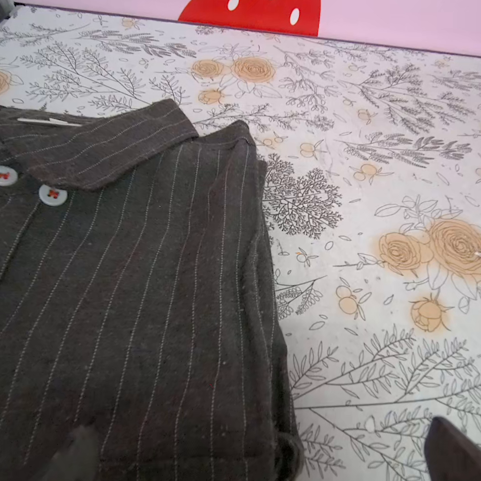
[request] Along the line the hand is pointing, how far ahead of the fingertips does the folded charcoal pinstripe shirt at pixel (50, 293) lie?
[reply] approximately 0.049 meters
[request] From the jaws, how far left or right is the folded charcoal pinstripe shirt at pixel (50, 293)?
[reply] left by 0.084 meters
